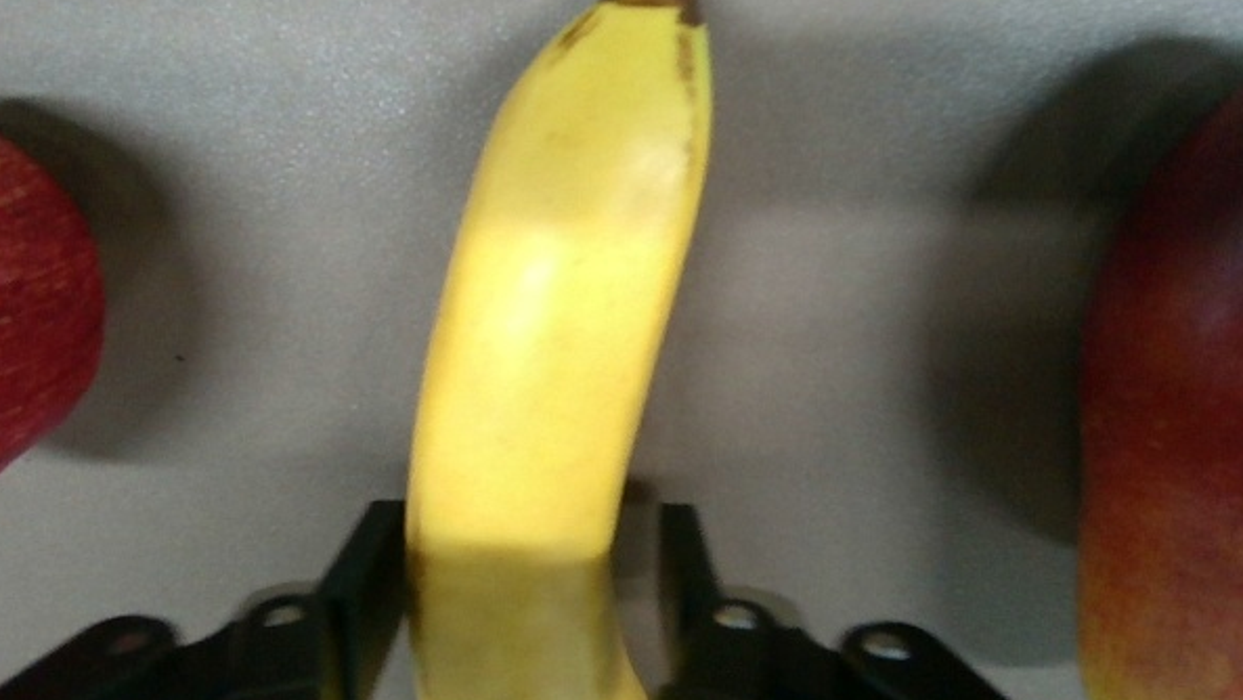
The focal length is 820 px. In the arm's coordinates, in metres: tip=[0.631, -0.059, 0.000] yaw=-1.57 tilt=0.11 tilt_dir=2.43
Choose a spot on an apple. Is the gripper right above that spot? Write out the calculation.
Apple: at (3, 283)
Where the gripper would land: (530, 573)
Error right in the image ≈ -0.073 m
Error up in the image ≈ 0.068 m
Image right, in the arm's axes = (cos(yaw), sin(yaw)) = (cos(-1.57), sin(-1.57)) = (0.001, -1.000)
Image up, in the arm's axes = (-sin(yaw), cos(yaw)) = (1.000, 0.001)
Move = error right · image right + error up · image up = -0.073 · (0.001, -1.000) + 0.068 · (1.000, 0.001) = (0.068, 0.073) m
Target = tip + move = (0.631, -0.059) + (0.068, 0.073) = (0.699, 0.014) m
Length of the move = √(0.068² + 0.073²) = 0.100 m
Lined up (within 0.02 m)? 0.100 ≥ 0.02, so no
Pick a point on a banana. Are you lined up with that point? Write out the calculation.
Banana: at (590, 172)
Where the gripper would land: (530, 573)
Error right in the image ≈ 0.015 m
Error up in the image ≈ 0.082 m
Image right, in the arm's axes = (cos(yaw), sin(yaw)) = (cos(-1.57), sin(-1.57)) = (0.001, -1.000)
Image up, in the arm's axes = (-sin(yaw), cos(yaw)) = (1.000, 0.001)
Move = error right · image right + error up · image up = 0.015 · (0.001, -1.000) + 0.082 · (1.000, 0.001) = (0.082, -0.015) m
Target = tip + move = (0.631, -0.059) + (0.082, -0.015) = (0.713, -0.074) m
Length of the move = √(0.082² + (-0.015)²) = 0.083 m
Lined up (within 0.02 m)? 0.083 ≥ 0.02, so no
